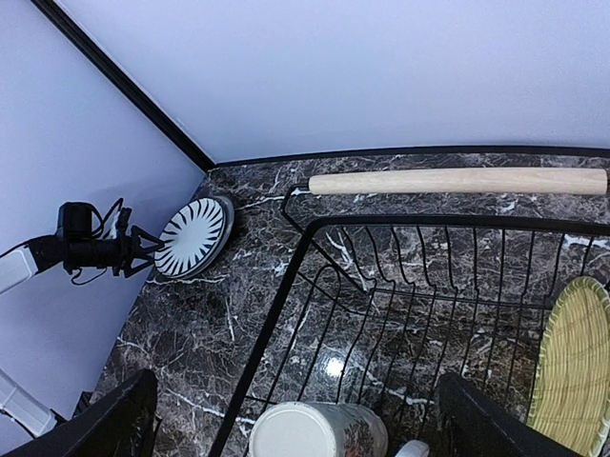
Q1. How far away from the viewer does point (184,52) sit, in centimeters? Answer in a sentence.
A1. The depth of point (184,52) is 55.0 centimeters.

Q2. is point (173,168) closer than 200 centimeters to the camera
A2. yes

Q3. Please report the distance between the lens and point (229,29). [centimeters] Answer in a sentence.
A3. Relative to the camera, point (229,29) sits at a depth of 46.9 centimeters.

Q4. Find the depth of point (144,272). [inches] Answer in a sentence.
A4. The estimated depth of point (144,272) from the camera is 30.8 inches.

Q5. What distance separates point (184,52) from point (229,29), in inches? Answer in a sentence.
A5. The real-world distance between point (184,52) and point (229,29) is approximately 5.3 inches.

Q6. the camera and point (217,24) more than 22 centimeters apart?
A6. yes

